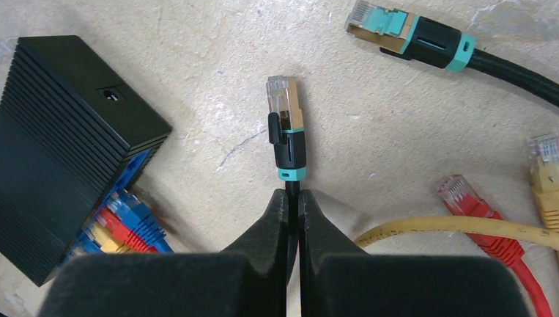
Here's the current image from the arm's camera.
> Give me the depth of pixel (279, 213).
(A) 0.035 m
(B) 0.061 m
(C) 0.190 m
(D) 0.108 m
D
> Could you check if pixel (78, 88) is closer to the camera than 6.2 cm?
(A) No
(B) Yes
A
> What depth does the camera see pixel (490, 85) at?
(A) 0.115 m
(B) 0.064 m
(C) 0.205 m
A
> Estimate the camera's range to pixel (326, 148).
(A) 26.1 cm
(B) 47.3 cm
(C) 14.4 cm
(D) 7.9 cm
C
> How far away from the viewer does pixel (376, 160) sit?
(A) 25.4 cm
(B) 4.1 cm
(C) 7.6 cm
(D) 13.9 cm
D
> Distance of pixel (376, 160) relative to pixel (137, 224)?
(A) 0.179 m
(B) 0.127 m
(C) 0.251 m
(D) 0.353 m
B
